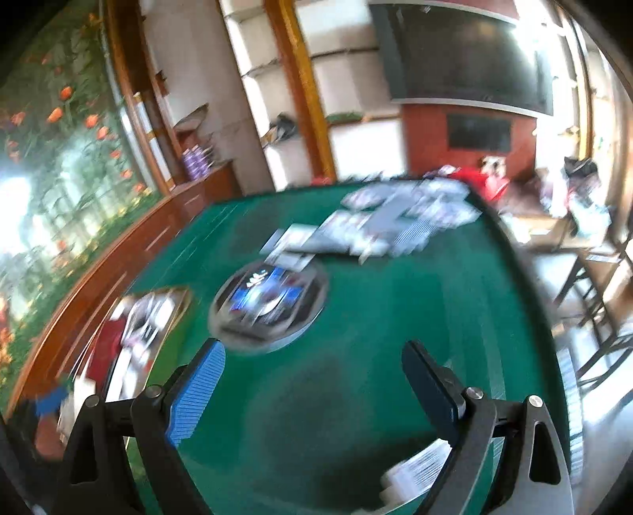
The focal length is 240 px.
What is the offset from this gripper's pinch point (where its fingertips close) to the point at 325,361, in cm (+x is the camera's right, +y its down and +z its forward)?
(1.3, 6.1, 13.0)

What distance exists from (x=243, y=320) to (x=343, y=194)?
0.398 m

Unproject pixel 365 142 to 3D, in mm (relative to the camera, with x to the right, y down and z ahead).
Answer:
(342, -847, 1384)

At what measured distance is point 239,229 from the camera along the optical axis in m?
0.566

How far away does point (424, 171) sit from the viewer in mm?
1406

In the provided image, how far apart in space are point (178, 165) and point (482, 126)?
2.071 meters

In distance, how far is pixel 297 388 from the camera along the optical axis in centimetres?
24.0

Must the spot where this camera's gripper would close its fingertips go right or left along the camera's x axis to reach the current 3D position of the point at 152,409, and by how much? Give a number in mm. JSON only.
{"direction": "left", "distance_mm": 53}

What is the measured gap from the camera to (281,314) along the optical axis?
1.074ft

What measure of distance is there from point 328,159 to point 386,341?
1.443m

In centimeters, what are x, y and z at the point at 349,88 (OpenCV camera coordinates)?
(22.6, -113.7, 117.1)

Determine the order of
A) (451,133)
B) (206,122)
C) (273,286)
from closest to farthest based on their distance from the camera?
(273,286)
(451,133)
(206,122)

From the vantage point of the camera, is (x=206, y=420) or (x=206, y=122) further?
(x=206, y=122)

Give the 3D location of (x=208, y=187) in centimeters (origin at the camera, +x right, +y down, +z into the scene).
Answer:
(-69.1, -57.3, 143.5)

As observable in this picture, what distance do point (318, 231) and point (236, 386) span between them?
0.316 meters

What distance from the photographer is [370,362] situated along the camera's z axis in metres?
0.244

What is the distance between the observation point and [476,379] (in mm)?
191

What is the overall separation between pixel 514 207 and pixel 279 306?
4.923 ft

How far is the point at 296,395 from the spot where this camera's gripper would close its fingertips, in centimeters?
14.0

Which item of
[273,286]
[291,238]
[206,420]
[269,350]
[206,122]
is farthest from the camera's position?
[206,122]

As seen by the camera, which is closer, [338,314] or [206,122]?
[338,314]

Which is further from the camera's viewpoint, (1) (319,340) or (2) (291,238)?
(2) (291,238)

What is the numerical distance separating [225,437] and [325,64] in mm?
1695

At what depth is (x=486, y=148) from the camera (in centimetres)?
116.5

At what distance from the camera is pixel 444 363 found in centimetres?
21.7

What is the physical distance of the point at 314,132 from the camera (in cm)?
133.8

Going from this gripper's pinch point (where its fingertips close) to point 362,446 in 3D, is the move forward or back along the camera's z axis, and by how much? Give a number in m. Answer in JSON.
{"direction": "forward", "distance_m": 0.048}
